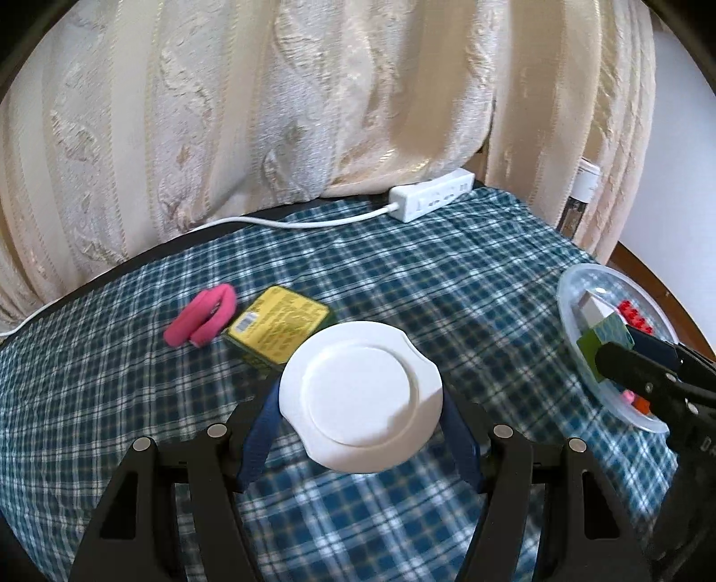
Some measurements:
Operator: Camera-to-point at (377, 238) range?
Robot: Around 32.9 cm.
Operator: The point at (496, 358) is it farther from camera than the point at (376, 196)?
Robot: No.
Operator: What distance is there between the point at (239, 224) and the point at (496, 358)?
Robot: Around 35.7 cm.
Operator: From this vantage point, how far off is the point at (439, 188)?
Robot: Around 36.0 cm.
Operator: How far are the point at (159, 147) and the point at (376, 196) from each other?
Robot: Around 32.3 cm.
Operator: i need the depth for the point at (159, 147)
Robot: Around 23.4 cm.
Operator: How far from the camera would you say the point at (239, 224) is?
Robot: Around 35.4 cm.
